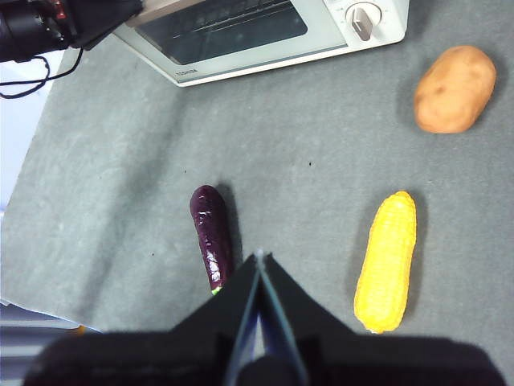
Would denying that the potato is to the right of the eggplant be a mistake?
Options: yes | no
yes
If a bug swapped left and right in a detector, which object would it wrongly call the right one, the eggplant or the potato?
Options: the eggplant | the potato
the eggplant
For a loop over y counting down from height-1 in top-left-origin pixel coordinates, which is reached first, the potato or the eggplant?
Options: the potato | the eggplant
the eggplant
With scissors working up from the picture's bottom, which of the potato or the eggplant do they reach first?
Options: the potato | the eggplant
the eggplant
